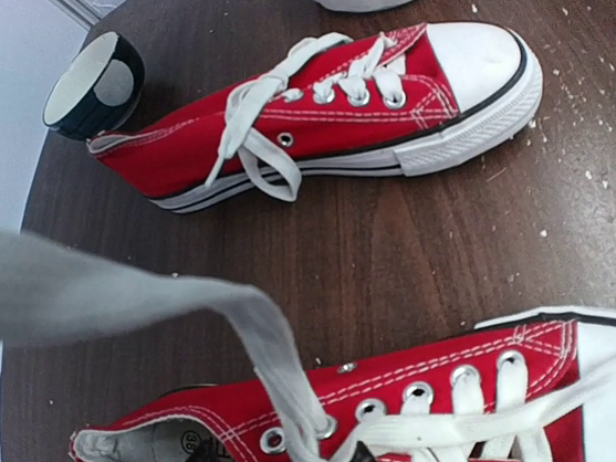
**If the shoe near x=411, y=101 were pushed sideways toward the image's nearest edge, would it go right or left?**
Right.

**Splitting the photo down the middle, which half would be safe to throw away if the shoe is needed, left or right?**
Left.

